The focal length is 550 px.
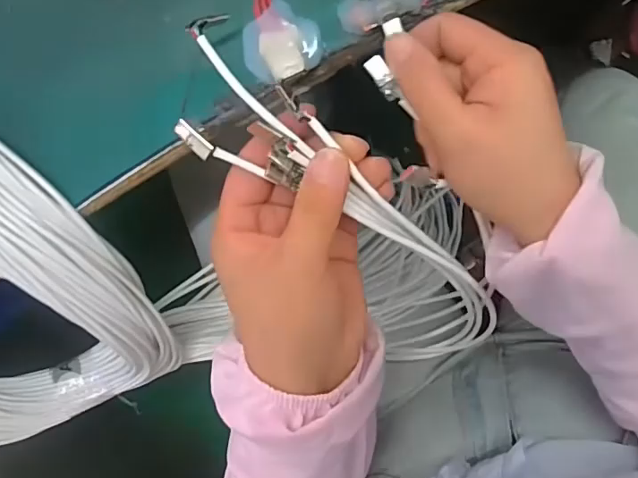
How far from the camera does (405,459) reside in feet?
1.135

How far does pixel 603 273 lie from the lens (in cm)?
20.7

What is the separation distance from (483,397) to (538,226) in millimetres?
164

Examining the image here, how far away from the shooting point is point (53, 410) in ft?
1.200

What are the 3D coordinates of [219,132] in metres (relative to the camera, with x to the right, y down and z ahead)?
(-0.046, -0.050, 0.250)

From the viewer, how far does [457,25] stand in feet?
0.677

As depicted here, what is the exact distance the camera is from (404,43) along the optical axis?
21.1 centimetres

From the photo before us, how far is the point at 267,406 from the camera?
23.0cm

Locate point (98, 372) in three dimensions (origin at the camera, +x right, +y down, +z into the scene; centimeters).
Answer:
(-16.5, 9.8, 37.6)

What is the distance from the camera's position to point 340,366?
9.52 inches

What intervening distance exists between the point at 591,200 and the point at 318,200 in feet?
0.369

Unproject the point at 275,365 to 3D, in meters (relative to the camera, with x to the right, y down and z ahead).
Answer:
(-0.019, 0.053, 0.227)

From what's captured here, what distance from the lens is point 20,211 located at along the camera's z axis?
0.249 meters

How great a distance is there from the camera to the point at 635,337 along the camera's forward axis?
225mm
